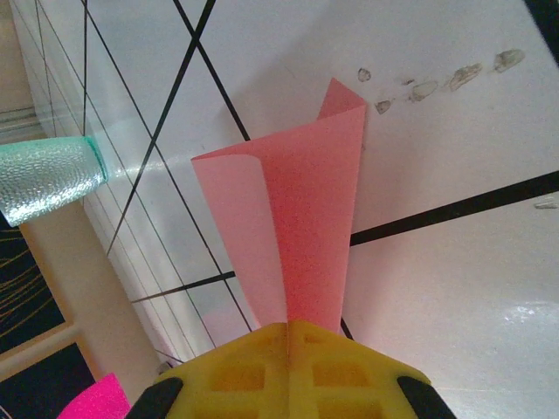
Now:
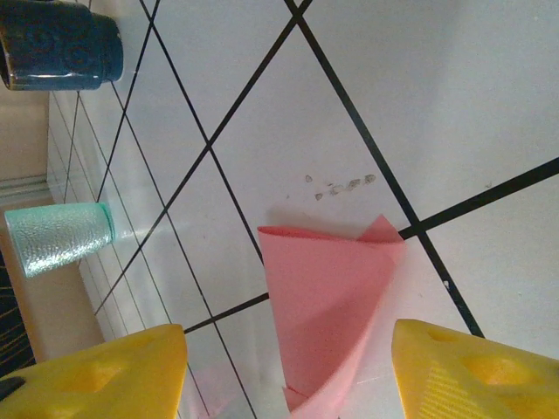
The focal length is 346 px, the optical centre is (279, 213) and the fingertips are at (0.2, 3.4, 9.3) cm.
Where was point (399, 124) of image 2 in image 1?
out of view
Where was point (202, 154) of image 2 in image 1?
[188, 52]
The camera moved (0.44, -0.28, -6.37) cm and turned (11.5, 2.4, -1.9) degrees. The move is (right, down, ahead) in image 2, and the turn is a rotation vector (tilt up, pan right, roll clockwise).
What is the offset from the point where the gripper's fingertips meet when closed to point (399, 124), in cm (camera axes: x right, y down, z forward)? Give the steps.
Match in image 1: out of view, so can't triangulate
Estimated depth ≈ 12.2 cm
Right of the camera = (x - centre x) · depth / focal length = (399 - 279) · 12.2 / 346 = 4.2 cm
Down from the camera = (y - centre y) · depth / focal length = (124 - 213) · 12.2 / 346 = -3.1 cm
Offset = (right, down, depth) - fingertips = (4.2, -3.1, 12.2) - (0.2, 3.4, 9.3) = (4.0, -6.5, 2.9) cm
Would closing now pinch that exact spot? no
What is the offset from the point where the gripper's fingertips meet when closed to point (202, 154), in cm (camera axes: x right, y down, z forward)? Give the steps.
Match in image 1: (188, 52)
Lens distortion: small
With the camera's turn undone = (188, 52) rotated by (-11.5, -2.4, 1.9) degrees = (183, 126)
Disparity in y = 126 - 154 = -28 px
Pixels from centre = 126 - 213 = -87 px
Depth = (focal length · move down - pixels from centre · move ahead) / disparity = (346 · (-0.28) - (-87) · (-6.37)) / (-28) = (-96.88 - 554.19) / (-28) = -651.07 / (-28) = 23.3 cm
Right of the camera = (x - centre x) · depth / focal length = (202 - 279) · 23.3 / 346 = -5.2 cm
Down from the camera = (y - centre y) · depth / focal length = (154 - 213) · 23.3 / 346 = -4.0 cm
Offset = (right, down, depth) - fingertips = (-5.2, -4.0, 23.3) - (0.2, 3.4, 9.3) = (-5.4, -7.4, 14.0) cm
Would closing now pinch that exact spot? no
